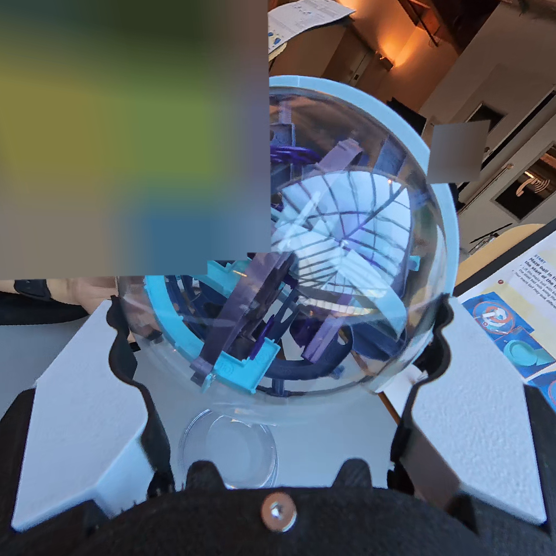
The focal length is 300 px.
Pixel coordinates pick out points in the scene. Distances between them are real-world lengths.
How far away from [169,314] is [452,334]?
0.101 metres

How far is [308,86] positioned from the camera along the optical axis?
0.129m

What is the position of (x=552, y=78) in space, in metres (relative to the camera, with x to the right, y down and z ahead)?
(3.288, -2.354, 3.713)

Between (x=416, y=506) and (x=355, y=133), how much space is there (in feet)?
0.404

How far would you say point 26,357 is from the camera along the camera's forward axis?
281 millimetres

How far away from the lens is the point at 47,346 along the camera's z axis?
11.74 inches

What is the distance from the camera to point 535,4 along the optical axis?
3890 millimetres

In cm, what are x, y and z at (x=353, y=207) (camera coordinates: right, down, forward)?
(2.9, -2.6, 11.6)

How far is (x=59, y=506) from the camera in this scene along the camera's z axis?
0.170 ft

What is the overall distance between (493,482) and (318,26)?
1.230m

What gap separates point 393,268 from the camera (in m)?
0.115

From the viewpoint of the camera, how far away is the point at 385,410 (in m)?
0.481

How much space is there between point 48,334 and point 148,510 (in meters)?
0.336

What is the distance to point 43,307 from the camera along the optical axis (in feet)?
1.024

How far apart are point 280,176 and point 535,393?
0.341 feet

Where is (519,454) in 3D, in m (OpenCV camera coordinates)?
(0.051, 0.037, 0.058)

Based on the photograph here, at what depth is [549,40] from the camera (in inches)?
148.34

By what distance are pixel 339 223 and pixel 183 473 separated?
11.16 inches
